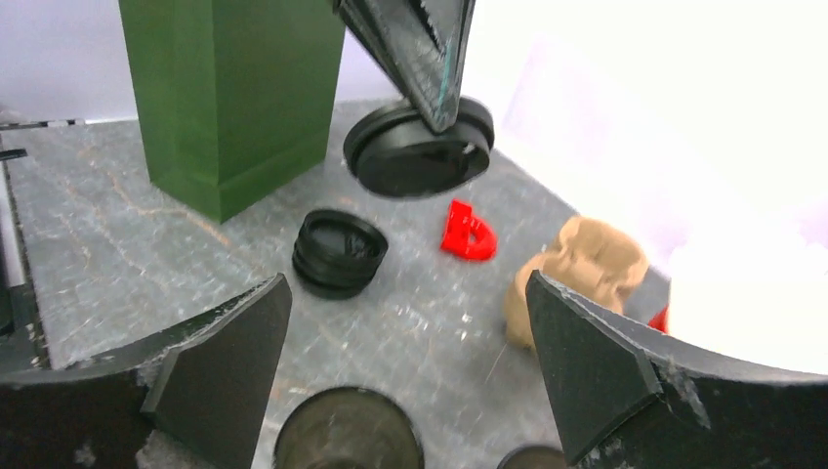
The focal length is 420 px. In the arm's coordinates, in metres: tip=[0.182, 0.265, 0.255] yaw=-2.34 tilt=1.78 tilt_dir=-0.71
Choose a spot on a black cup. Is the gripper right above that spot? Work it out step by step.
Black cup: pixel (349, 430)
Spot straight below the gripper: below the image
Offset right in the image ≈ 0.002 m
Offset up in the image ≈ 0.020 m
Image right, in the arm's axes = (cos(yaw), sin(yaw)) = (cos(-2.34), sin(-2.34)) = (-0.696, -0.718)
Image up, in the arm's axes = (-sin(yaw), cos(yaw)) = (0.718, -0.696)
Move = offset right × image right + offset up × image up = 0.002 × (-0.696, -0.718) + 0.020 × (0.718, -0.696) = (0.013, -0.015) m
Goal = tip + move = (0.182, 0.265) + (0.013, -0.015) = (0.195, 0.250) m
Distance to move = √(0.013² + (-0.015)²) = 0.01985 m
Lined up (within 0.02 m)? 0.01985 < 0.02, so yes
